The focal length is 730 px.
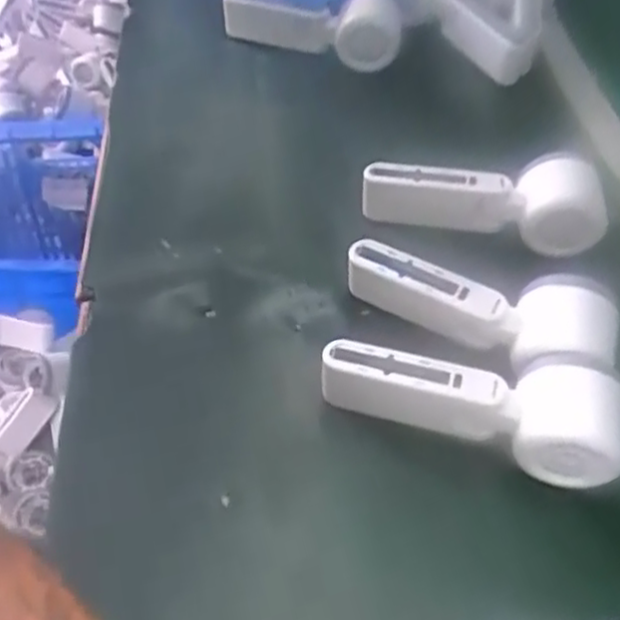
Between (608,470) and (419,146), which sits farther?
(419,146)

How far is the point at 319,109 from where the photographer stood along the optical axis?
66.3 centimetres

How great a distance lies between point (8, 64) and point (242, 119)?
554 millimetres

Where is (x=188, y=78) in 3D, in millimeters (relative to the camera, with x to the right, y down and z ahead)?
(-104, -199, 627)

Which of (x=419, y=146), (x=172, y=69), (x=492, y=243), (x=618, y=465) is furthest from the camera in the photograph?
(x=419, y=146)

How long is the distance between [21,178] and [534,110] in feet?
2.291

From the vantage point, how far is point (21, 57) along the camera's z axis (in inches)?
39.27

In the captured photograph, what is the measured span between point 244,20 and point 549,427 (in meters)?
0.441

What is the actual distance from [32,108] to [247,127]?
1.710ft

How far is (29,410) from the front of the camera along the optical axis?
848 millimetres

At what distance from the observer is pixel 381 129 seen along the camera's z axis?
0.703 m

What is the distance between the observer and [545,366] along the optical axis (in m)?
0.403

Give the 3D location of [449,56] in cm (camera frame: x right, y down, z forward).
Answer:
(13.3, -24.3, 69.8)

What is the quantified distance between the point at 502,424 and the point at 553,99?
0.462m

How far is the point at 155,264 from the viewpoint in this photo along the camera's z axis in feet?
1.622

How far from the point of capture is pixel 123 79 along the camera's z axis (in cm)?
63.5

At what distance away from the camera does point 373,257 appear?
454 mm

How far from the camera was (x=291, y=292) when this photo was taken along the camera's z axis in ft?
1.587

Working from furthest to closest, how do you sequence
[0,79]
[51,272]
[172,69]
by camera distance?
1. [0,79]
2. [51,272]
3. [172,69]

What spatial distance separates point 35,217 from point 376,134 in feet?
1.958

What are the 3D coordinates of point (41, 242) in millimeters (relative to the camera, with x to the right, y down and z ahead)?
(-415, -104, 1129)

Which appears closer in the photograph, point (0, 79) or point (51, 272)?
point (51, 272)

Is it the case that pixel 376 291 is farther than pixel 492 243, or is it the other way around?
pixel 492 243
